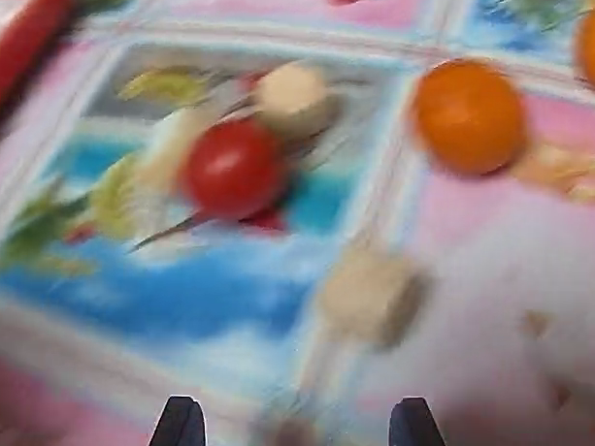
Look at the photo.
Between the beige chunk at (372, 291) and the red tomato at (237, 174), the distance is 0.054 m.
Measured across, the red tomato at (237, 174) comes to 0.031 m.
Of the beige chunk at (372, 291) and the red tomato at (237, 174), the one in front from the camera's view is the beige chunk.
